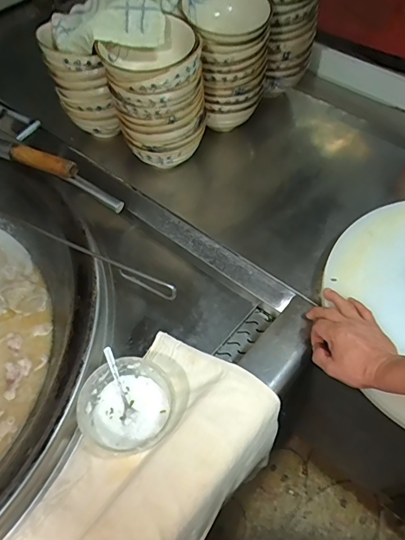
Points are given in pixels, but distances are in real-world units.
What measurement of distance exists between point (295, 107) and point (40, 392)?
87.6 centimetres

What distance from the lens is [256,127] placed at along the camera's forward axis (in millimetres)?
998

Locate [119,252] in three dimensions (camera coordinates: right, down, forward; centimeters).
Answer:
(-16.7, -3.4, 85.5)

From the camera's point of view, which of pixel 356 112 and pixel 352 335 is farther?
pixel 356 112

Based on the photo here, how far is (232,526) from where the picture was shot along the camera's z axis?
1167 mm

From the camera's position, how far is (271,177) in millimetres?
951

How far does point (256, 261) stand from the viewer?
0.78 metres

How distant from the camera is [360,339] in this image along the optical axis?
0.60m

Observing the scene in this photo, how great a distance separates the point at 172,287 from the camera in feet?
2.32

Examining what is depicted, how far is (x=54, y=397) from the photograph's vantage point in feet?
2.00

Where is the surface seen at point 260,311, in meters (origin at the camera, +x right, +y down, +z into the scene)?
(0.105, 0.075, 0.761)

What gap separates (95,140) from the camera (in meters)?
0.95

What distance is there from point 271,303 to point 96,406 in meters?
0.34

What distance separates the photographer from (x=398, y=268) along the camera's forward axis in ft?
2.33

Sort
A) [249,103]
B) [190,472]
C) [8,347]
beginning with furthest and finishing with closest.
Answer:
[249,103] > [8,347] > [190,472]

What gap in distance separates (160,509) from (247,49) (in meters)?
0.77

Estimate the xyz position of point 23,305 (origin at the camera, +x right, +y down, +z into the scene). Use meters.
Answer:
(-0.366, 0.075, 0.854)

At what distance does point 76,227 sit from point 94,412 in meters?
0.34

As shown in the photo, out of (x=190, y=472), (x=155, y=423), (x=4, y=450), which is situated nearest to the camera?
(x=190, y=472)

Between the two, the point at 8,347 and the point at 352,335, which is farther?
the point at 8,347

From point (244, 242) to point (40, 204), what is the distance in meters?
0.42

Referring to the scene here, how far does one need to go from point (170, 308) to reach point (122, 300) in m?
0.09

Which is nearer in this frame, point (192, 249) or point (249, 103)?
point (192, 249)
